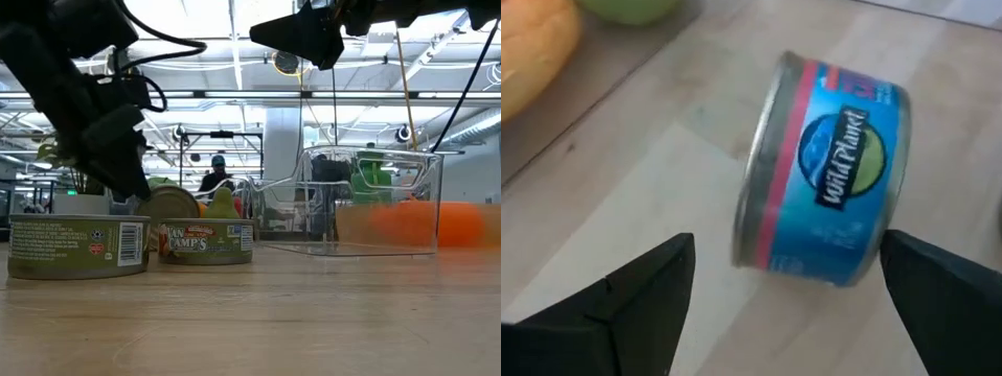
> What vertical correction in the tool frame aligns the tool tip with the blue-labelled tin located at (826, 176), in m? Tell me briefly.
0.023 m up in the tool frame.
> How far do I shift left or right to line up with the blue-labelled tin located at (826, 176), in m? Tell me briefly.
Just about 0.009 m right.
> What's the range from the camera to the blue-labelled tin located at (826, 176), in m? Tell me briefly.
Depth: 0.096 m.
